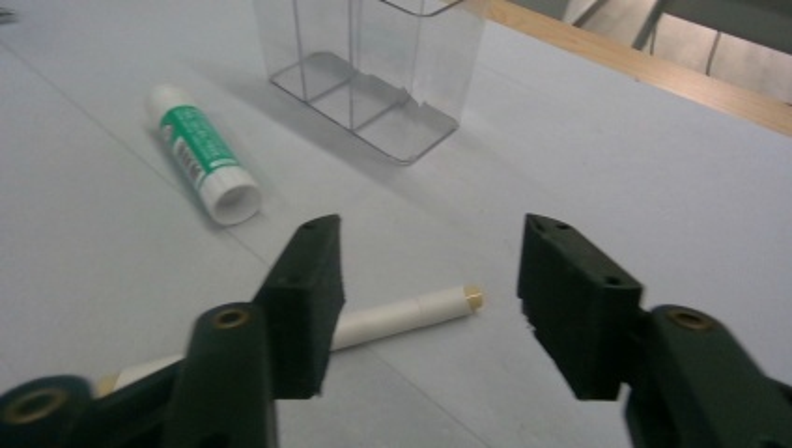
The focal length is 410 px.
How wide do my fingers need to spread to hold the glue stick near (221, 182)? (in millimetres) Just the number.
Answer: 23
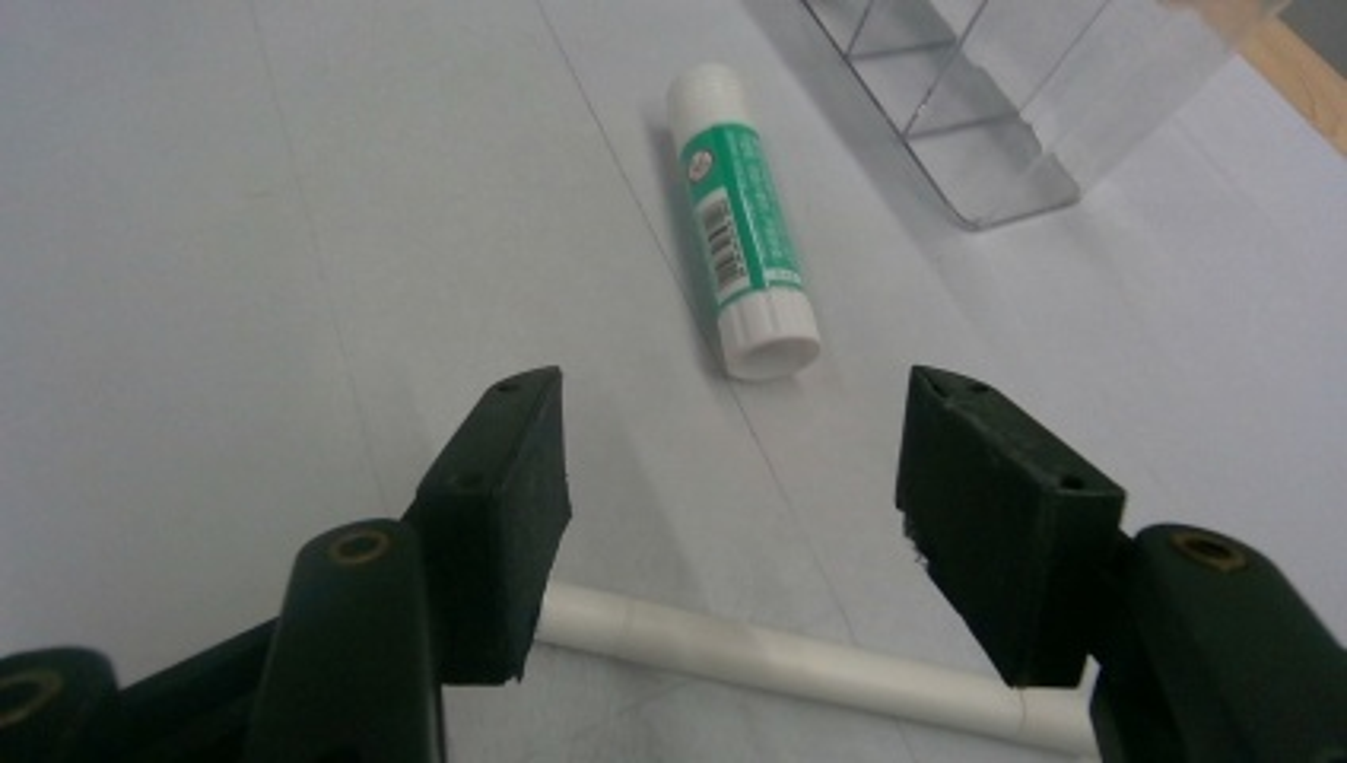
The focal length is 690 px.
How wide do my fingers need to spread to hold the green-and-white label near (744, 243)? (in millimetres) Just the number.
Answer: 22
